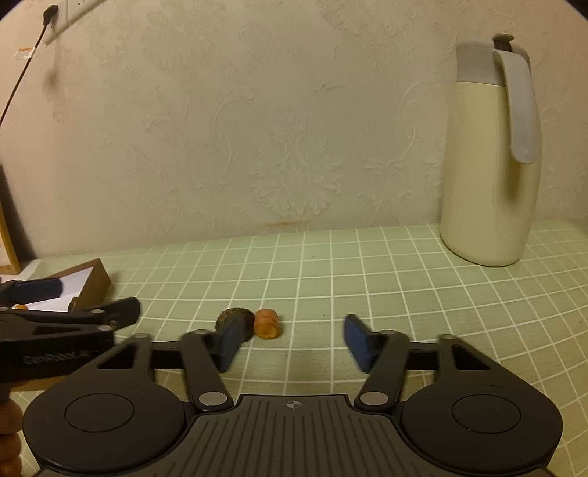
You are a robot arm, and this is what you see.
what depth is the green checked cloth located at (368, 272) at 31.0 centimetres
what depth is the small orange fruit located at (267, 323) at 23.9 centimetres
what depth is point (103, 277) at 34.4 centimetres
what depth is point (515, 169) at 20.5 centimetres
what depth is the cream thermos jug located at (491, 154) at 21.6 centimetres
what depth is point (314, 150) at 36.4 centimetres
